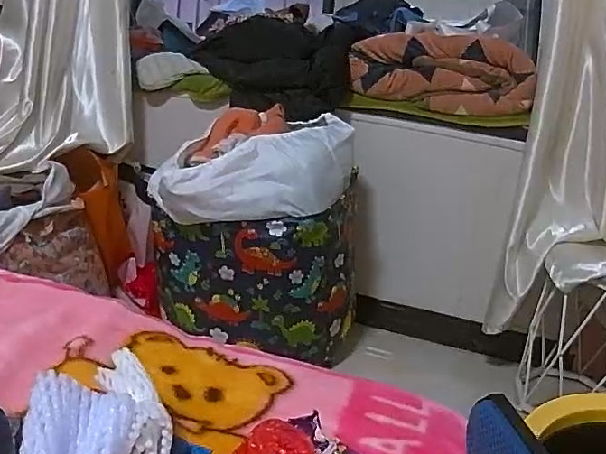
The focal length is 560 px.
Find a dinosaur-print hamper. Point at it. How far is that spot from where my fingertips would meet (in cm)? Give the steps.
Where the fingertips would meet: at (232, 401), depth ≈ 13.1 cm
Dinosaur-print hamper: at (256, 283), depth ≈ 127.5 cm
Ahead = object depth - fingertip depth = 127.5 - 13.1 = 114.4 cm
Right of the fingertips ≈ 5.3 cm
Down from the fingertips ≈ 2.7 cm
Distance = √(ahead² + right² + down²) = √(114.4² + 5.3² + 2.7²) = 114.6 cm
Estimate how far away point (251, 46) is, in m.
1.656
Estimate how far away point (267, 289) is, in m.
1.272
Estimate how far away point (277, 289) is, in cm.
126.9
